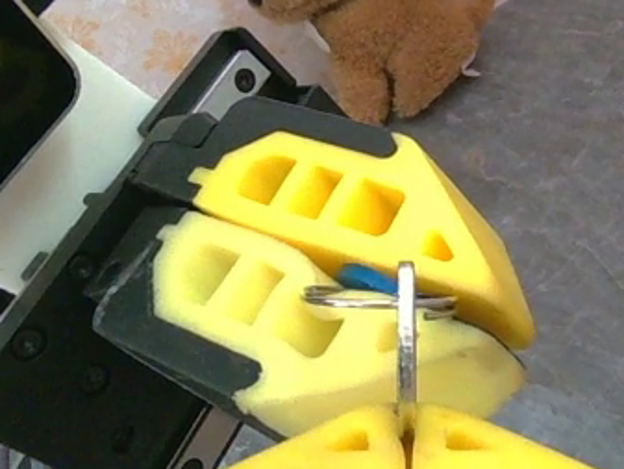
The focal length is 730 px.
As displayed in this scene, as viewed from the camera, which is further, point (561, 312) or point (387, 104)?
point (387, 104)

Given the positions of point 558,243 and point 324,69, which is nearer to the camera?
point 558,243

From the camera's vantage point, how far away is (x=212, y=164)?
5.75 inches

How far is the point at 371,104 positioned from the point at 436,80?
0.063m

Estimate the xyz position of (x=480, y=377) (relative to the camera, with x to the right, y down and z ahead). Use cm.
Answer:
(2.5, 2.1, 10.8)

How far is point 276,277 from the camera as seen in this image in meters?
0.126

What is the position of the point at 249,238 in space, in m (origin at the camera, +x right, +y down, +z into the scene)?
(-0.011, 0.000, 0.132)

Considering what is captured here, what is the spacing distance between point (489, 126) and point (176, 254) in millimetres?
527

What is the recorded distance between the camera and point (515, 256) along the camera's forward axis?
0.525 meters

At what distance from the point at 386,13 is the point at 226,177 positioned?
520 millimetres

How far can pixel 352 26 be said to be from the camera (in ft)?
2.047

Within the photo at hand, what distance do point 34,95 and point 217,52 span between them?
0.161ft

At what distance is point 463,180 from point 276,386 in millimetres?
504

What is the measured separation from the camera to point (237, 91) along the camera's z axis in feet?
0.582

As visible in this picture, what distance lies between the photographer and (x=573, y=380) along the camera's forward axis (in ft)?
1.470

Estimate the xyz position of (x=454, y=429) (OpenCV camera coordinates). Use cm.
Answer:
(1.7, 2.2, 8.4)

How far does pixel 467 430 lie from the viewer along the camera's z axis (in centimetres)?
8.4

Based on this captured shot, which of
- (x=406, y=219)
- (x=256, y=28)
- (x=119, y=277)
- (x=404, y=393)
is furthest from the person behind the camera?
(x=256, y=28)

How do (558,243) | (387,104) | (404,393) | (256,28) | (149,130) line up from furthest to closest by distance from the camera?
(256,28)
(387,104)
(558,243)
(149,130)
(404,393)

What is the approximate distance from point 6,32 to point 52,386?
0.220 ft

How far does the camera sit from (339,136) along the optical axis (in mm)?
136

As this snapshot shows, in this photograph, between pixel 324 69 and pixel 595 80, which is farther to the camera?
pixel 324 69

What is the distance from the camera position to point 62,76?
14.2 centimetres
